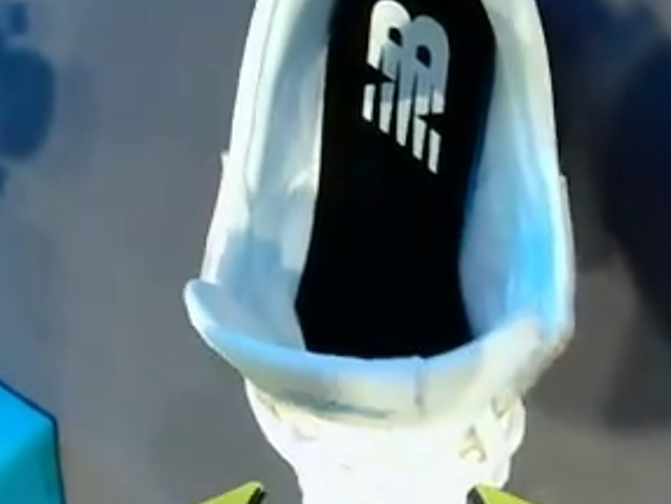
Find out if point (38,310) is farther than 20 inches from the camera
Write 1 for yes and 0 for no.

0

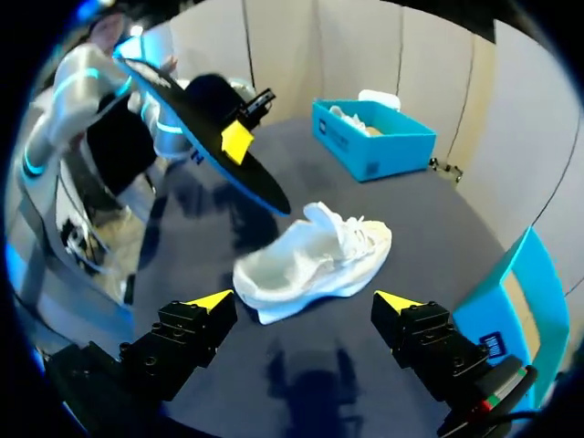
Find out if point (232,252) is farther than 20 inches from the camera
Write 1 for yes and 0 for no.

0

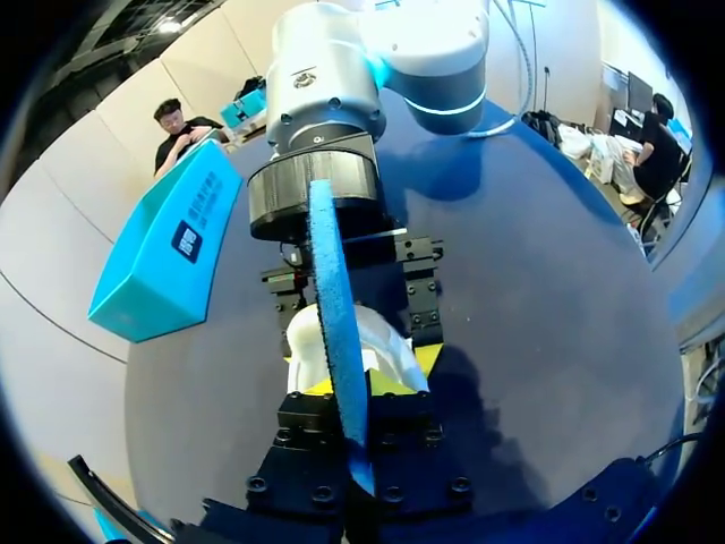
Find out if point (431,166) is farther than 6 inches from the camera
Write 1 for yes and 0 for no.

1

